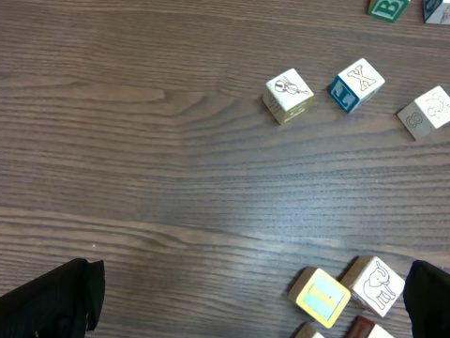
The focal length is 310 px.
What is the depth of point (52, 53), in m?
0.29
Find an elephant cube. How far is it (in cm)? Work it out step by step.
Location: (374, 283)
Edges: (359, 301), (388, 267)
Size in the image = sqrt((388 - 359)^2 + (301 - 267)^2) = 45 px
Real size: about 3.3 cm
Depth = focal length * real size / size in the image = 310 * 3.3 / 45 = 22.7 cm
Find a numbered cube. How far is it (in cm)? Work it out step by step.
Location: (359, 81)
Edges: (343, 70), (368, 99)
Size in the image = sqrt((368 - 343)^2 + (99 - 70)^2) = 38 px
Real size: about 3.3 cm
Depth = focal length * real size / size in the image = 310 * 3.3 / 38 = 26.9 cm
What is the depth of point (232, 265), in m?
0.25
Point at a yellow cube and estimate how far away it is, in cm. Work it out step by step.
Location: (320, 295)
Edges: (307, 312), (333, 278)
Size in the image = sqrt((333 - 307)^2 + (312 - 278)^2) = 43 px
Real size: about 2.9 cm
Depth = focal length * real size / size in the image = 310 * 2.9 / 43 = 20.9 cm
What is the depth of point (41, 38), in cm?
29.6
